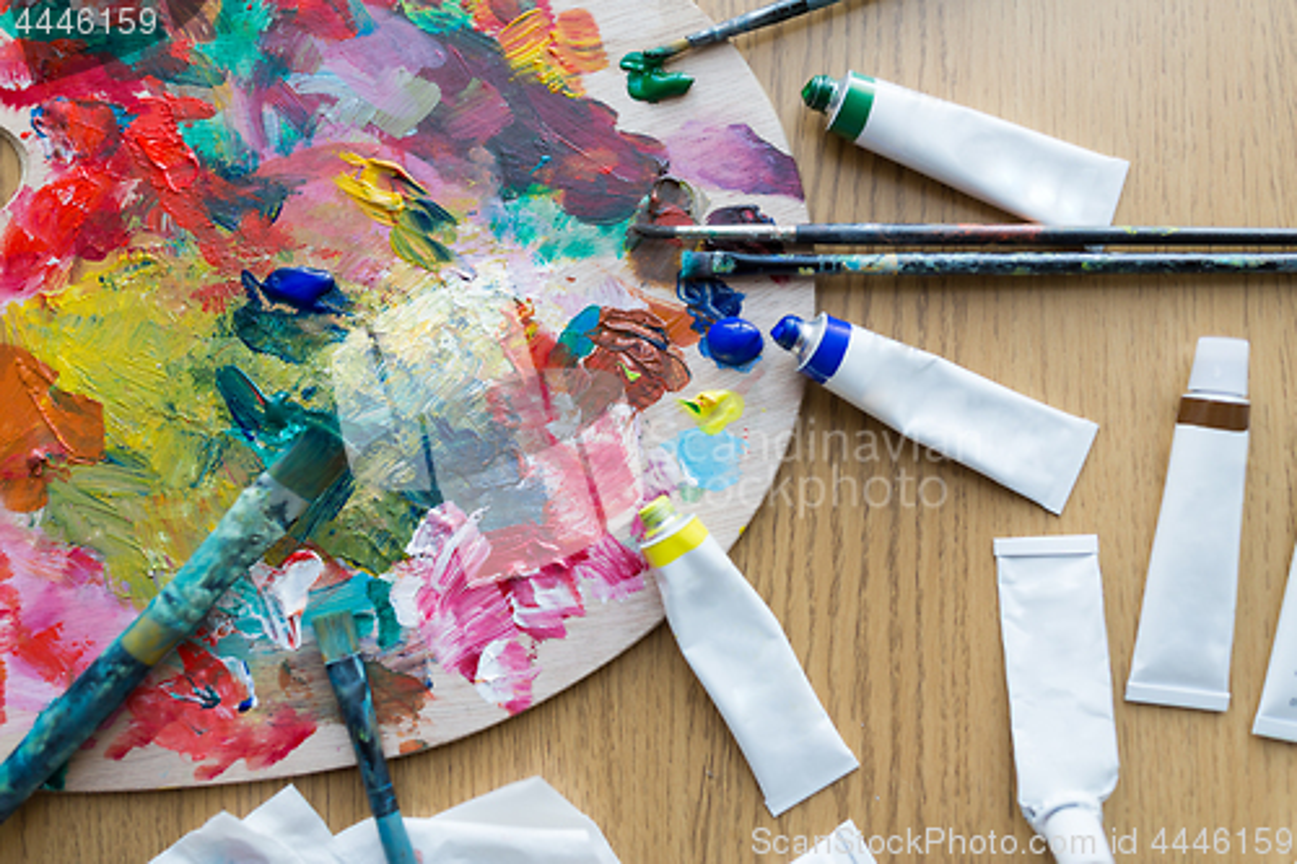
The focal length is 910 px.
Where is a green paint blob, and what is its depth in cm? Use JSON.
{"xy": [652, 76], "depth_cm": 29.0}
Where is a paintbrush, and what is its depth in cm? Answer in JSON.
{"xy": [361, 727], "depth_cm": 27.3}
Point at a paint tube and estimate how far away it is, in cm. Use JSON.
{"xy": [1197, 540], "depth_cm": 29.4}
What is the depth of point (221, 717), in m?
0.279
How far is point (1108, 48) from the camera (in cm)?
30.5
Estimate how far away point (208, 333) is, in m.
0.285
